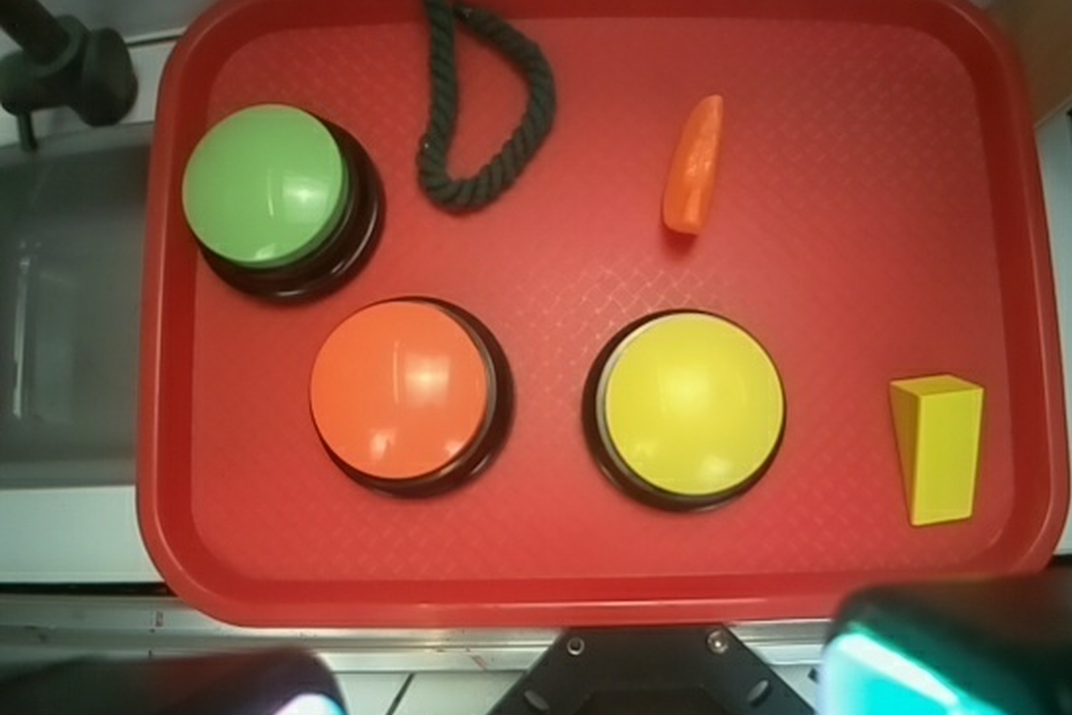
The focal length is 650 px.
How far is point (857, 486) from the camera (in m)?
0.300
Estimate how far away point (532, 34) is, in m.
0.309
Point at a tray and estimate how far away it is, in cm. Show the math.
Pixel: (873, 241)
Endpoints: (144, 301), (1053, 301)
Apparent size = 1053 - 144 = 909 px
Physical size ~ 42.4 cm
Depth = focal length * physical size / apparent size = 650 * 42.4 / 909 = 30.3 cm
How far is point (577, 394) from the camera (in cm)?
29.9
